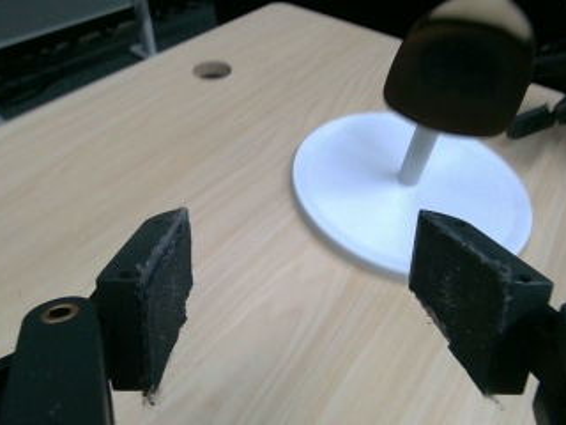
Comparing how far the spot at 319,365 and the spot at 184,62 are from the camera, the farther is the spot at 184,62.
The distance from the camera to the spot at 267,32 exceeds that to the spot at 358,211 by 24.8 cm.
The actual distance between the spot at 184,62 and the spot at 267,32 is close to 15.0 cm.
